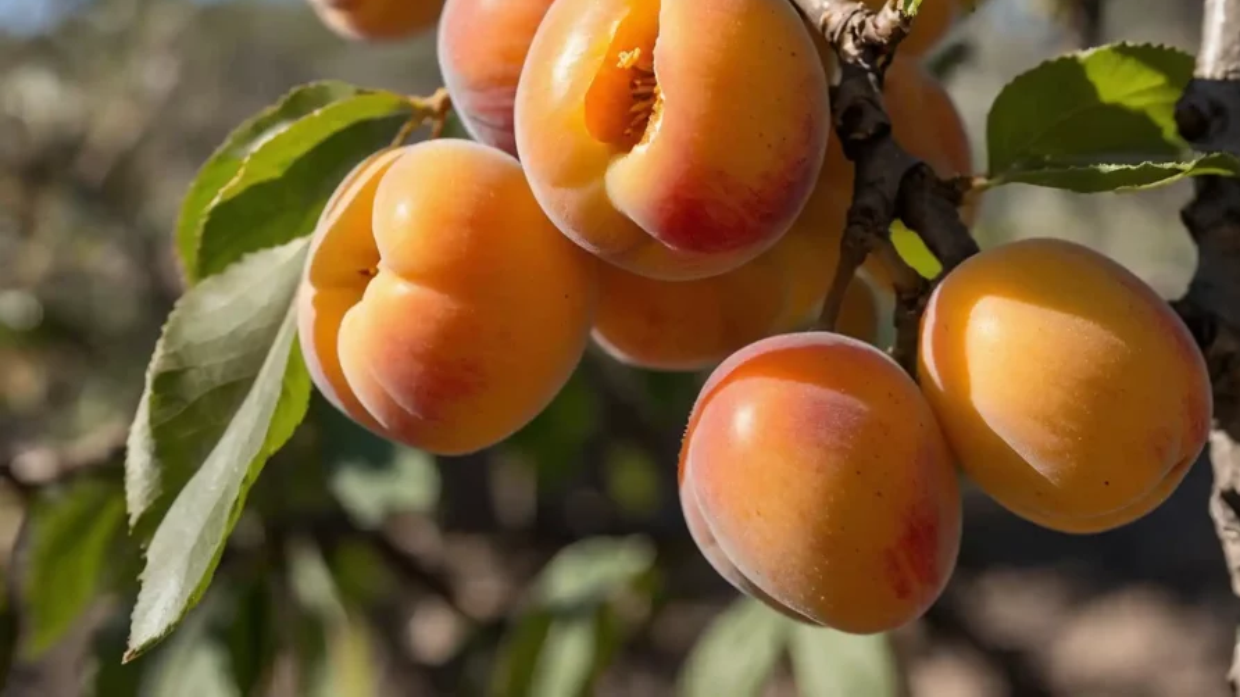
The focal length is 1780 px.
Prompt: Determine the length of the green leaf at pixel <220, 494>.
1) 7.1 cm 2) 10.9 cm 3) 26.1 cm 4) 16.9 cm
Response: 1

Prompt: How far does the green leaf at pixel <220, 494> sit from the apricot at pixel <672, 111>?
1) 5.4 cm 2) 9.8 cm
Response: 2

